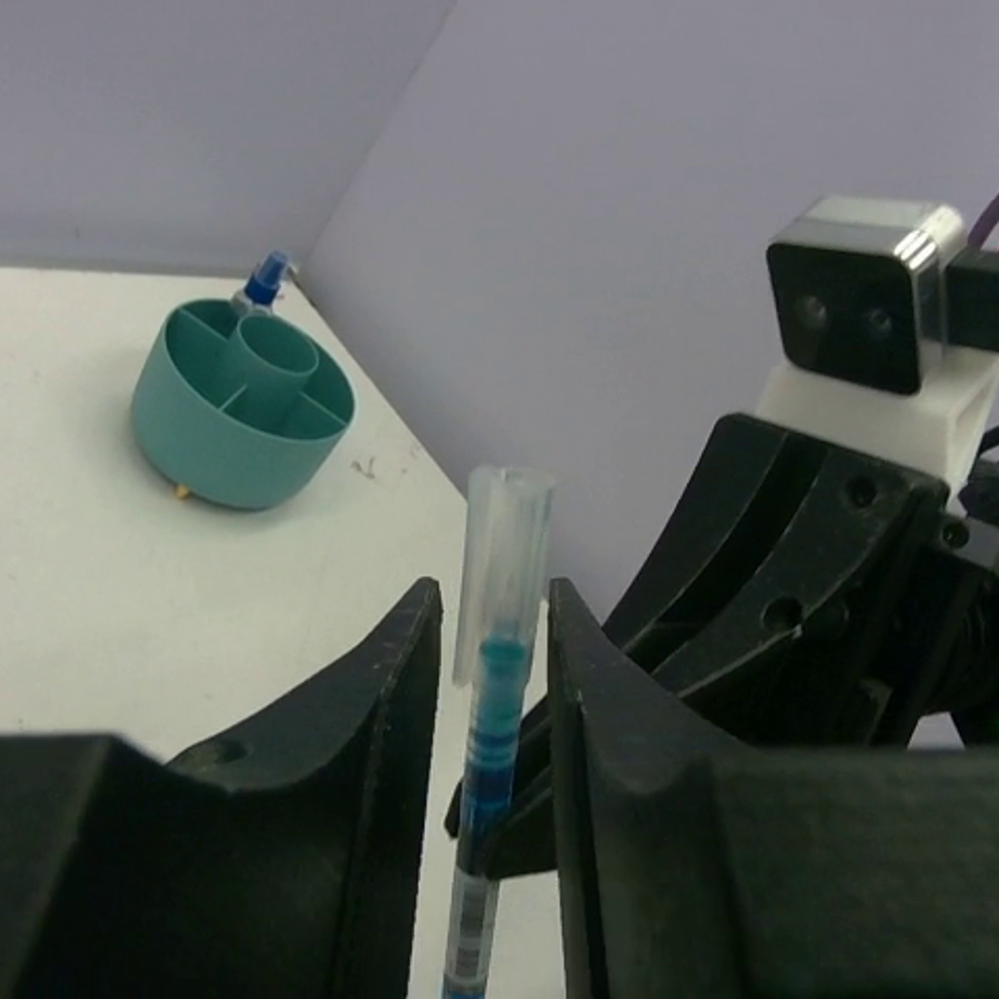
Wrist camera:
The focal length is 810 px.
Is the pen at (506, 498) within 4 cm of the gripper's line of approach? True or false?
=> True
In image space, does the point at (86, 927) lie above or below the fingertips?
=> Below
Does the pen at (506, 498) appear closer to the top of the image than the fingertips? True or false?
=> True
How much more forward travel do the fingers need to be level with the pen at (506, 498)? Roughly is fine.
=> 1 cm
